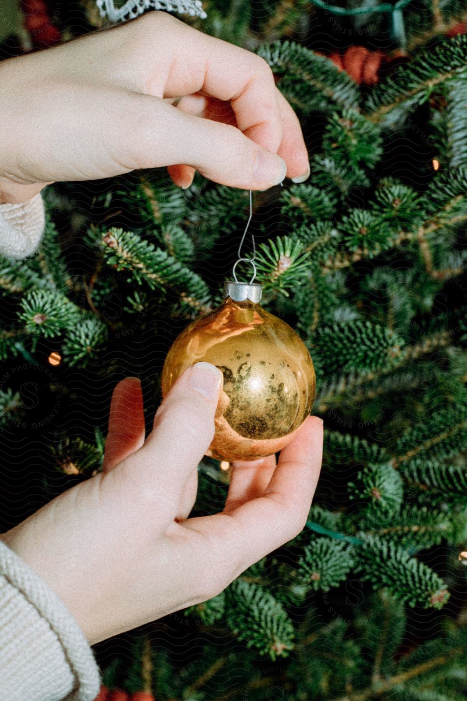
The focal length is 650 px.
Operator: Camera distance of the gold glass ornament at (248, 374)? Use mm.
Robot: About 227 mm from the camera.
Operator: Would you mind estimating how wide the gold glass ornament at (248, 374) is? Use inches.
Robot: 2.1 in
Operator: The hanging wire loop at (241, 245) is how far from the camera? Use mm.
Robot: It's 256 mm away.
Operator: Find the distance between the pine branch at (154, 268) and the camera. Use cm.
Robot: It's roughly 28.8 cm from the lens.
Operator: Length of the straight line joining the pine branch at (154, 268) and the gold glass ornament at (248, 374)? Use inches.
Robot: It's about 3.4 in.
